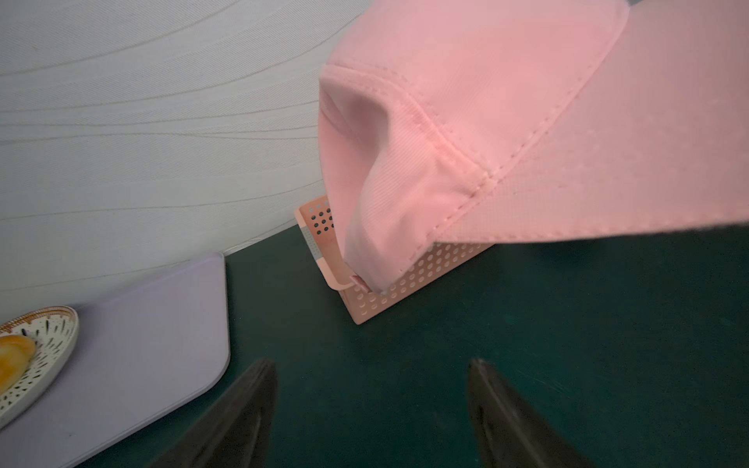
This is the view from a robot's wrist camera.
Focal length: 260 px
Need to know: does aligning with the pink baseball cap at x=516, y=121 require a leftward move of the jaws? No
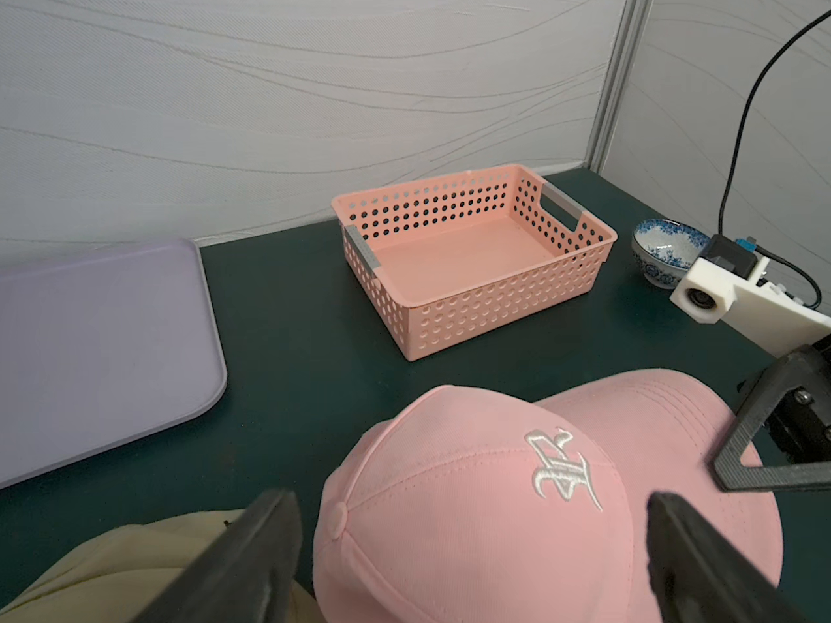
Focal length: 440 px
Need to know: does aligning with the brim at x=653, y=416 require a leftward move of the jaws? No
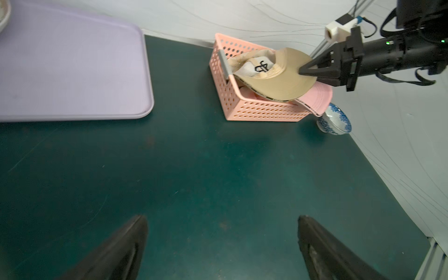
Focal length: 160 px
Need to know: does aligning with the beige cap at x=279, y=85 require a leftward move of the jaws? No
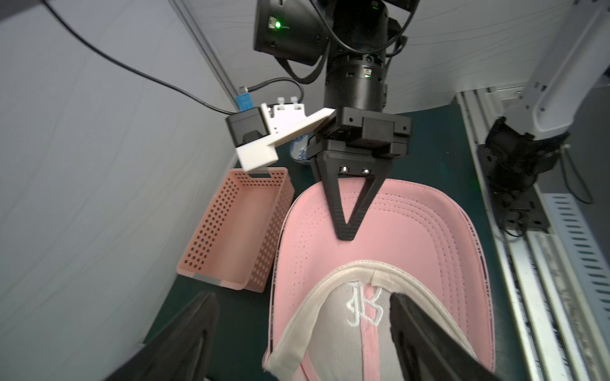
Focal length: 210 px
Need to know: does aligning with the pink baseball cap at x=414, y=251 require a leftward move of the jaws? No
